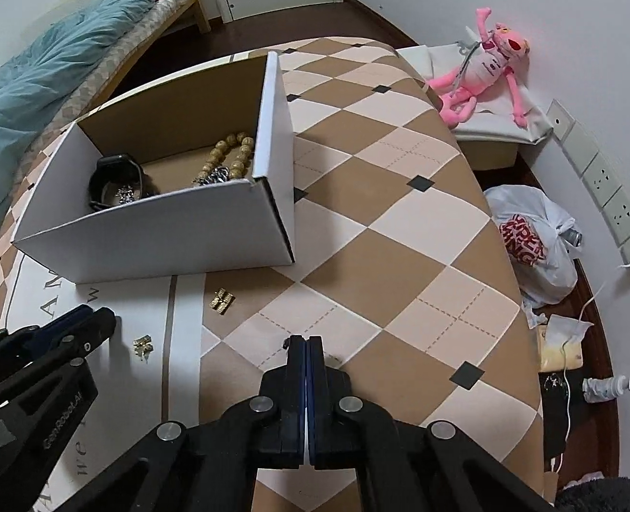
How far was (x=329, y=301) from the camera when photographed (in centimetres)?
15.3

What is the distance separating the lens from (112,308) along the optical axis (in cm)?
16.4

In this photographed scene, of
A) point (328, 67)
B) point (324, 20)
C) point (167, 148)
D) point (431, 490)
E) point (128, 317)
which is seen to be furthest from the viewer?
point (324, 20)

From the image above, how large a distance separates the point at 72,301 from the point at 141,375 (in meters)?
0.097

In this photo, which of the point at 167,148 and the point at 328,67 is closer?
the point at 167,148

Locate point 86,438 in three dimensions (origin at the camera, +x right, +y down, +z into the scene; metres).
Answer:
(-0.148, 0.117, 0.122)

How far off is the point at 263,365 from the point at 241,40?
1.932m

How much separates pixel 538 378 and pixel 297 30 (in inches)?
76.03

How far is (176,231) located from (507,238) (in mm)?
559

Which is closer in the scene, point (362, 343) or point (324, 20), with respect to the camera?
point (362, 343)

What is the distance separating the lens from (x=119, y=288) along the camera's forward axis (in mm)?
171

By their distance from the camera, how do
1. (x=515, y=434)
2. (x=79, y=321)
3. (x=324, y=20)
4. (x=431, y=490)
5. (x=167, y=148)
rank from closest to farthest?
(x=431, y=490)
(x=515, y=434)
(x=79, y=321)
(x=167, y=148)
(x=324, y=20)

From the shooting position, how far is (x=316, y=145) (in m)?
0.209

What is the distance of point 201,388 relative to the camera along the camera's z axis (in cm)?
13.7

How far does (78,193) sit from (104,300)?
0.313 feet

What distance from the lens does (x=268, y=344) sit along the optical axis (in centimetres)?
14.5

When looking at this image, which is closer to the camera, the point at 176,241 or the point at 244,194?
the point at 244,194

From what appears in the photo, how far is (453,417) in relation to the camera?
4.60 inches

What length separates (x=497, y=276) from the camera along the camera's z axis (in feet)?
0.482

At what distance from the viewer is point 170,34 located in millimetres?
1668

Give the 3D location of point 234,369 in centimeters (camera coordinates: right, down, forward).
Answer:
(-4.1, 5.8, 14.0)

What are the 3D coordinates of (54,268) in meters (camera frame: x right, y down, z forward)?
(-0.183, 0.006, 0.149)

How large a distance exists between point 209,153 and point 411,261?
0.171 metres
